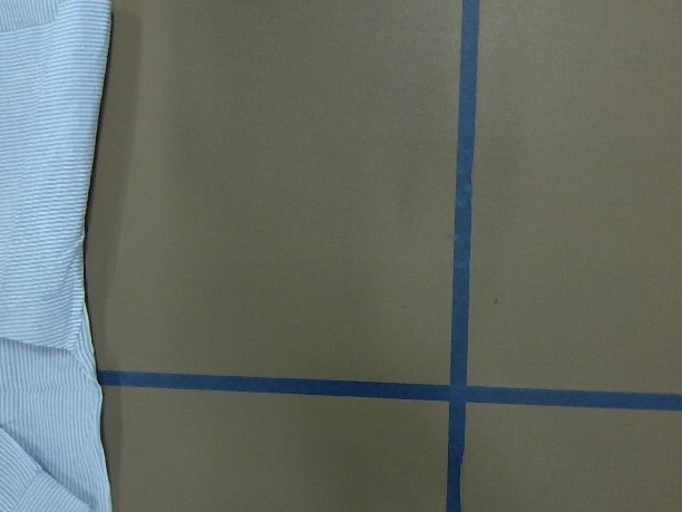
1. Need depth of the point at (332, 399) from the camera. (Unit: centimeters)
Estimated at 31.9 centimeters.
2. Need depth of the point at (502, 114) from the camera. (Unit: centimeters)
Somewhere near 30.7 centimeters.
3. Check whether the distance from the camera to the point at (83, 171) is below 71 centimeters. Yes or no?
Yes.
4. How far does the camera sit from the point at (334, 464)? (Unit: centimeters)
I'd estimate 32.0 centimeters.
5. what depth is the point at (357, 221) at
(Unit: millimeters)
317 millimeters or so.
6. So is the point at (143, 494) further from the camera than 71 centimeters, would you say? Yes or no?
No.
